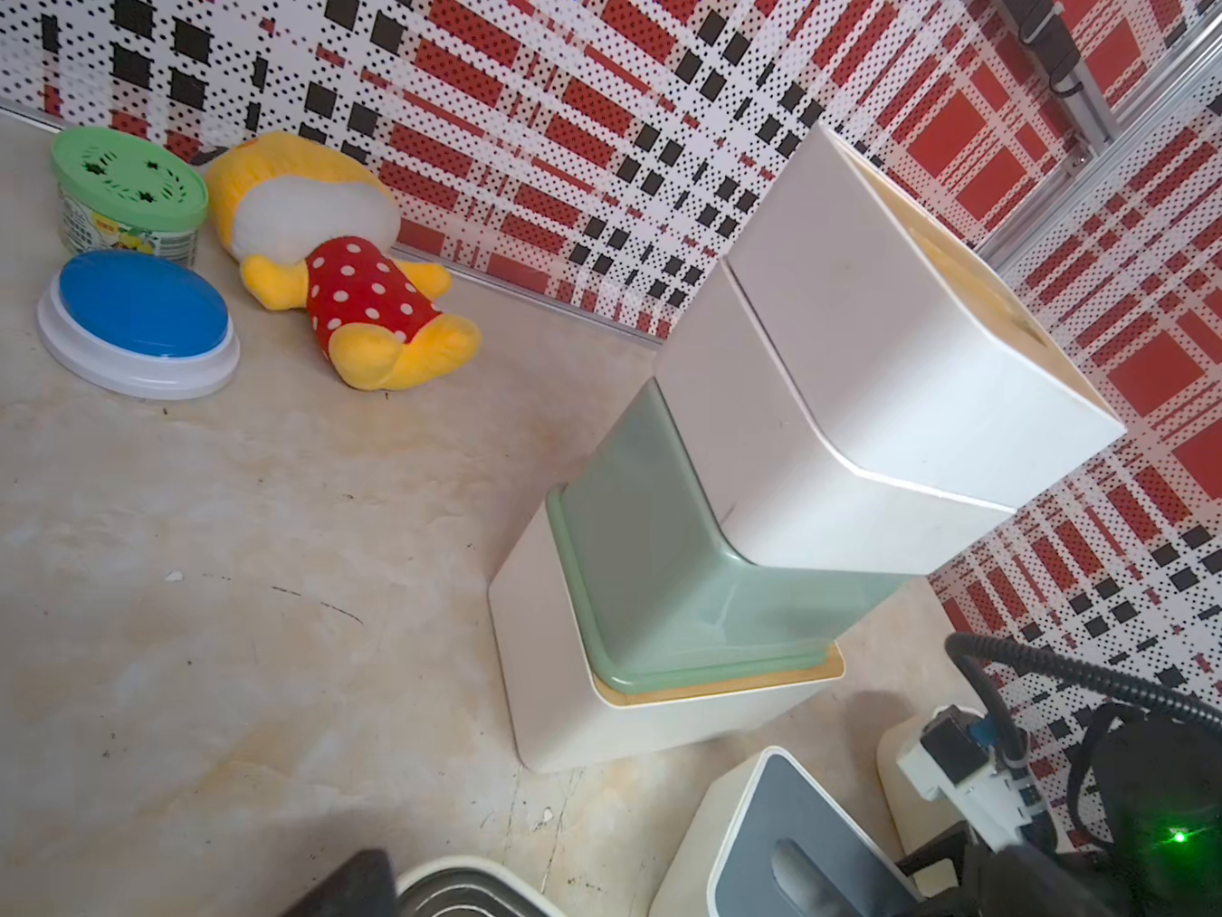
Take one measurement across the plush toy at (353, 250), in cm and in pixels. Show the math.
Physical span ≈ 11.4 cm
Endpoints: (272, 309), (400, 218)
Apparent span = sqrt((400 - 272)^2 + (309 - 218)^2) = 157 px
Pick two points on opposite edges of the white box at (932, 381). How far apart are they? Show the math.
Physical span ≈ 18.4 cm
Endpoints: (769, 190), (1032, 497)
Apparent span = sqrt((1032 - 769)^2 + (497 - 190)^2) = 404 px
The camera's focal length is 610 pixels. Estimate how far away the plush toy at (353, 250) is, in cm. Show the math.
Distance = focal length * physical span / apparent span = 610 * 11.4 / 157 = 44.3 cm
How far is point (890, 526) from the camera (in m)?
0.28
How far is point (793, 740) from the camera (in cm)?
50.1
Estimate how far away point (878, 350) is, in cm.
20.7
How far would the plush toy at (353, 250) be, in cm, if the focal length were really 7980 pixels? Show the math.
Distance = focal length * physical span / apparent span = 7980 * 11.4 / 157 = 579.4 cm
